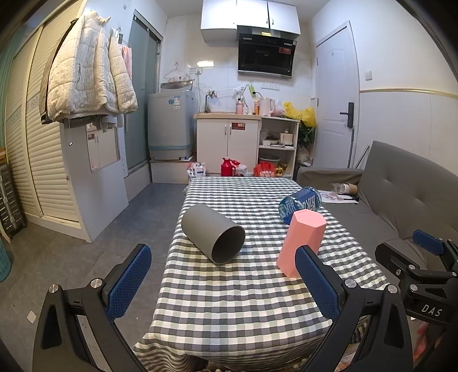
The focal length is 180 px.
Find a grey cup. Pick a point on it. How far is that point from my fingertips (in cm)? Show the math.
Where the fingertips would meet: pixel (222, 241), depth ≈ 13.1 cm
Grey cup: pixel (213, 232), depth ≈ 25.3 cm
Forward = object depth − fingertip depth = 25.3 − 13.1 = 12.2 cm
Right of the fingertips ≈ -1.3 cm
Down from the fingertips ≈ 1.9 cm
Straight-line distance = √(forward² + right² + down²) = √(12.2² + (-1.3)² + 1.9²) = 12.4 cm
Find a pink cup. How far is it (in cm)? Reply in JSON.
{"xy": [302, 239], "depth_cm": 22.2}
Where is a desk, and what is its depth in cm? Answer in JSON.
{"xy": [243, 300], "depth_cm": 21.1}
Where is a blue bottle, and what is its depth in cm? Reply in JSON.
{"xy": [300, 204], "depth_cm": 34.6}
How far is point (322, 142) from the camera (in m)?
1.838
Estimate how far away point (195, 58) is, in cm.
185.0
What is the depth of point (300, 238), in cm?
22.5
